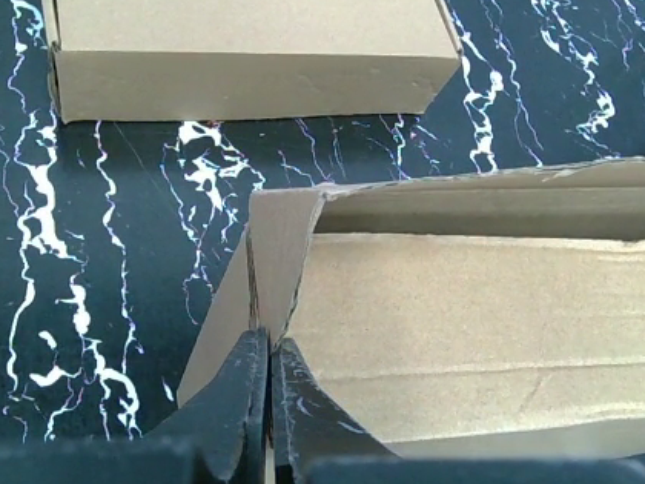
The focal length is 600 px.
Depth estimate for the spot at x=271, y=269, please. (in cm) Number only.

14.5

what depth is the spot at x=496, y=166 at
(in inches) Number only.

18.2

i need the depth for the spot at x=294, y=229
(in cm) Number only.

13.7

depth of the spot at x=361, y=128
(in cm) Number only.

43.9

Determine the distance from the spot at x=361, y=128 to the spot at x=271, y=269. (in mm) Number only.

310

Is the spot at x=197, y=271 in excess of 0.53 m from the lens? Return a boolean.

False

